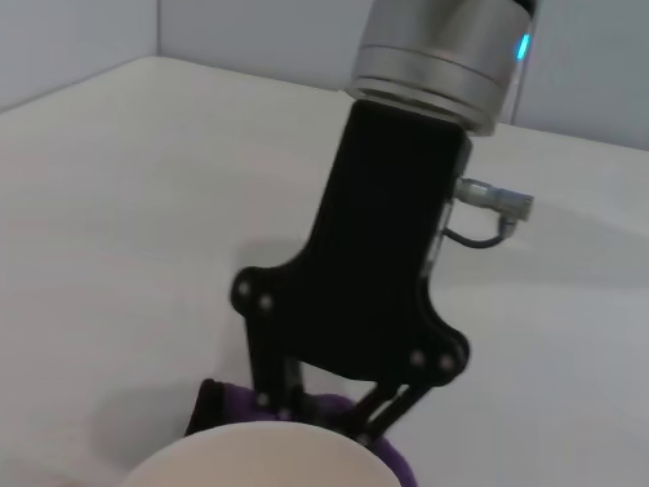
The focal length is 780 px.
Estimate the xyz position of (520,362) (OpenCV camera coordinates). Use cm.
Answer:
(10.7, 6.5, 43.2)

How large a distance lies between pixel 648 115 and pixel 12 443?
669 mm

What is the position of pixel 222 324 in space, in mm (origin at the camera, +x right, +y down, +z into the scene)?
(-55, 44, 429)

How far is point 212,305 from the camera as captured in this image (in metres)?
0.444

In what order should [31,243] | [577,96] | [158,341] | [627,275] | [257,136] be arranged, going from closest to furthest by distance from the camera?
[158,341]
[31,243]
[627,275]
[257,136]
[577,96]

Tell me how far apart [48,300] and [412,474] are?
218mm

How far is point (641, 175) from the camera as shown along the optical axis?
2.385 feet

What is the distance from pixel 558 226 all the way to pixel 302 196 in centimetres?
19.6

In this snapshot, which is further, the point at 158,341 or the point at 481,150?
the point at 481,150

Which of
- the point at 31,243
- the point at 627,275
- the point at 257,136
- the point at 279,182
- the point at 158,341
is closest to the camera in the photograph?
the point at 158,341

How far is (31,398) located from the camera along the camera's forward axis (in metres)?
0.360

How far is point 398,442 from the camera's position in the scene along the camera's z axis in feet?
1.190

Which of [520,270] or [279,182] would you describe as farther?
[279,182]

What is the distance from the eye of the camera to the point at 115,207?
0.538 m

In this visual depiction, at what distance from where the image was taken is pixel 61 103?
2.309ft

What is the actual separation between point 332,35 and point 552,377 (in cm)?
51.2

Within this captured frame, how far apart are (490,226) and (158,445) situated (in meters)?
0.327

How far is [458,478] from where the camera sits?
34.7 centimetres

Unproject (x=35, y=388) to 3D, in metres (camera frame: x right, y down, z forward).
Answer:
(-0.133, 0.067, 0.367)

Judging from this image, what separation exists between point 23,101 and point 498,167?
0.421m

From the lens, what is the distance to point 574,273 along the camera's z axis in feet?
1.753

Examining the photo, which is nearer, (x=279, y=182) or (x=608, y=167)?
(x=279, y=182)

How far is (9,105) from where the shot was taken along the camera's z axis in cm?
67.4
